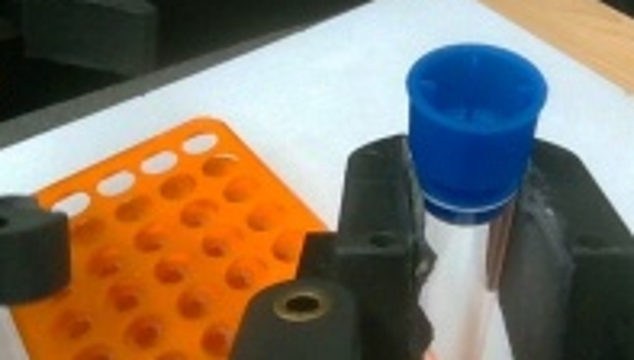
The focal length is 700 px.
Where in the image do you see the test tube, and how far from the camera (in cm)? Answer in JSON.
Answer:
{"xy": [465, 258], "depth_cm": 8.4}

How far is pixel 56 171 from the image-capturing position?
43.2cm

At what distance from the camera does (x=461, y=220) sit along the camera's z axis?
79 millimetres

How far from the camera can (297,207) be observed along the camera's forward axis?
0.319 m

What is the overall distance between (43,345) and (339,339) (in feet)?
0.811

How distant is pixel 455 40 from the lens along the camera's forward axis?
48.7 cm

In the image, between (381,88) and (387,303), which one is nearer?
(387,303)

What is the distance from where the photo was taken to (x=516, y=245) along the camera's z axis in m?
0.085

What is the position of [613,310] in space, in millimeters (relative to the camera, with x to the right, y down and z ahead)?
(31, 14, 71)

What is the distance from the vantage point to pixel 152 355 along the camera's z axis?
272 millimetres

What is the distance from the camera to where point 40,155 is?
0.446m

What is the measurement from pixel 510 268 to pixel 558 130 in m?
0.342

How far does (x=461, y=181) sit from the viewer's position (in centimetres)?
7.3

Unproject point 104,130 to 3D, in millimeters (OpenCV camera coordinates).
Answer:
(-133, -32, 459)

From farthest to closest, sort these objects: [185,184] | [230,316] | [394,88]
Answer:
1. [394,88]
2. [185,184]
3. [230,316]

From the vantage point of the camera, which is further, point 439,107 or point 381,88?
point 381,88

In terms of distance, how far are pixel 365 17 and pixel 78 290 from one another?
0.309m

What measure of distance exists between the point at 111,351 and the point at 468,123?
0.238 meters
